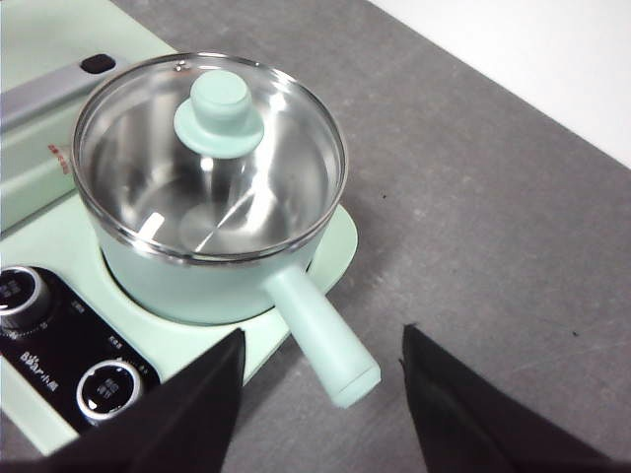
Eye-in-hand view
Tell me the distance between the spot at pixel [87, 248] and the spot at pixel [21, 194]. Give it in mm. 52 millimeters
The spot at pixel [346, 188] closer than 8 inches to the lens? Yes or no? no
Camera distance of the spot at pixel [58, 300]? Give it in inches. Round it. 11 inches
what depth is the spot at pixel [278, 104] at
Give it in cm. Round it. 30 centimeters
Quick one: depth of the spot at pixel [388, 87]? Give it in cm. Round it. 57 centimeters
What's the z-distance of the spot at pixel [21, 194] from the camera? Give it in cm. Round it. 29 centimeters
